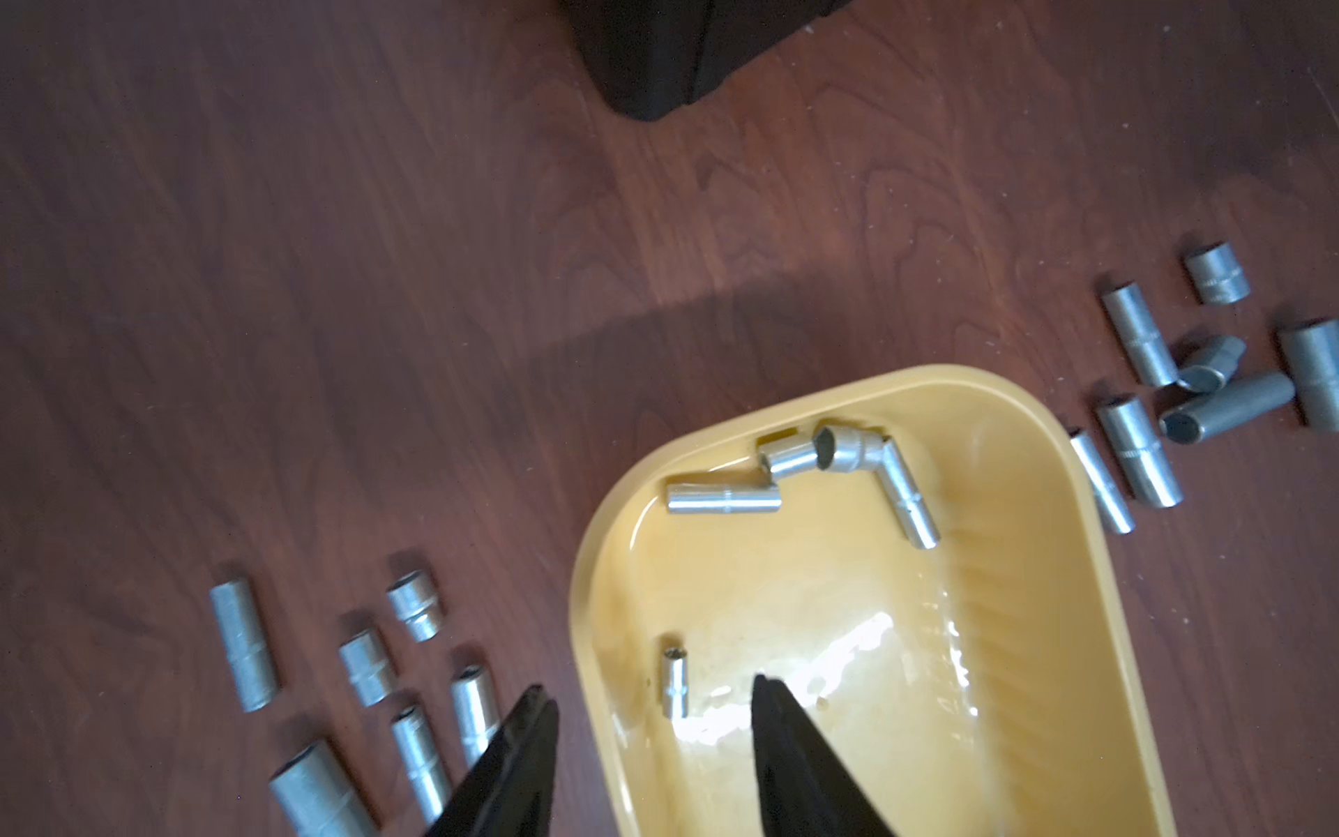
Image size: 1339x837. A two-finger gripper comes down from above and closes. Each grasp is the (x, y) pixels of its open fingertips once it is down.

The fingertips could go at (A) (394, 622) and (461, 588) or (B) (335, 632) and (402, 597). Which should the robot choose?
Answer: A

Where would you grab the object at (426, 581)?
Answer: [[391, 614], [457, 582]]

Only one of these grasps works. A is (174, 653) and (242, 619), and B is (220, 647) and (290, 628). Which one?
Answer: B

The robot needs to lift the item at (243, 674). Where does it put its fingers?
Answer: [[215, 649], [296, 626]]

